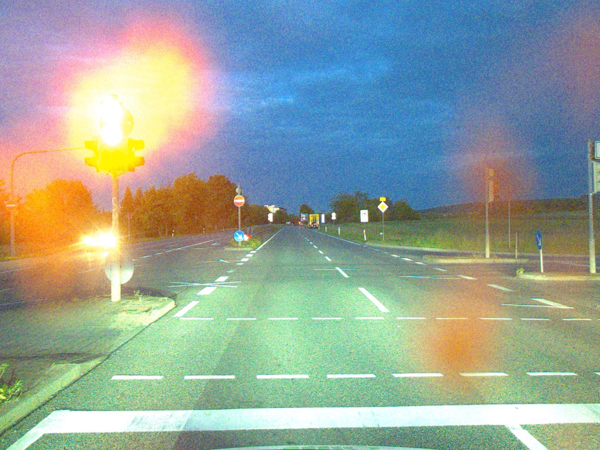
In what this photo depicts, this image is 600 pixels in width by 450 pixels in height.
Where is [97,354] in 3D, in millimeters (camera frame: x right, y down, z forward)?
(-2324, 1414, 6947)

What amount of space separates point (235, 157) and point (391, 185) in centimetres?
1529

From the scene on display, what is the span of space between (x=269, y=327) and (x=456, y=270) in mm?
12868

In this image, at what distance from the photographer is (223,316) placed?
1004cm

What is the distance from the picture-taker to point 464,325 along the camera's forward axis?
9.25 meters

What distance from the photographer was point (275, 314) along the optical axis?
407 inches

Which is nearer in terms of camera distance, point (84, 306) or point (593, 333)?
point (593, 333)

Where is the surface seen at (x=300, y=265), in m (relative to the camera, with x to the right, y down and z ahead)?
(0.03, 1.43, 22.26)

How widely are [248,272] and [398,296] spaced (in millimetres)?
7139

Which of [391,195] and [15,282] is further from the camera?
[391,195]

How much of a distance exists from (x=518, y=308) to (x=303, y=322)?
171 inches

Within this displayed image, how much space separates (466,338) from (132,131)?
6.60m

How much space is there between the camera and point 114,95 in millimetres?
10472

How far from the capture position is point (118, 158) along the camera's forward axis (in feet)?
33.9

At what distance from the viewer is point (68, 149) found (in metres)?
35.0

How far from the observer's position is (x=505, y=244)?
33.6 meters

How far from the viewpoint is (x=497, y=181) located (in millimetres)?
25726

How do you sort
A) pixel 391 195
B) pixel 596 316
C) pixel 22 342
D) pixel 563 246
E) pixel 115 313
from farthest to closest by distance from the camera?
pixel 391 195 → pixel 563 246 → pixel 596 316 → pixel 115 313 → pixel 22 342

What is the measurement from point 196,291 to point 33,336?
574 cm

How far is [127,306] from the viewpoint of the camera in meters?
10.2

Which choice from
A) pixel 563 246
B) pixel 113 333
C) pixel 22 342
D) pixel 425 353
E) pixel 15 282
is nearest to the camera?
pixel 425 353

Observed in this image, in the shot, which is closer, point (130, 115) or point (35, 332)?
point (35, 332)

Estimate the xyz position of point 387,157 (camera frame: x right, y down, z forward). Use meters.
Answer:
(6.66, -4.87, 45.77)
